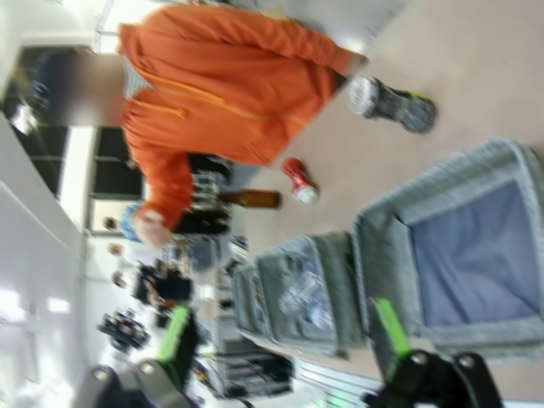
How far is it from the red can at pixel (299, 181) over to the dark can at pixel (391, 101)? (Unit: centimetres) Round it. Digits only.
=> 39
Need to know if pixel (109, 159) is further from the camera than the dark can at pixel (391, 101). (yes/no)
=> Yes.
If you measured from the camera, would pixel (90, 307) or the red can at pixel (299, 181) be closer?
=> red can at pixel (299, 181)
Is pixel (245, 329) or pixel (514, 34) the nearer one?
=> pixel (514, 34)
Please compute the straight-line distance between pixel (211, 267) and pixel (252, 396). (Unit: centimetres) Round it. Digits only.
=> 105
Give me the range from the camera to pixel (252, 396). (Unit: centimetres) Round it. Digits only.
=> 222
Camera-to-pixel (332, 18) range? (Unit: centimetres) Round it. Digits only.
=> 229
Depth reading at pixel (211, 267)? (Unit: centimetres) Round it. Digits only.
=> 242
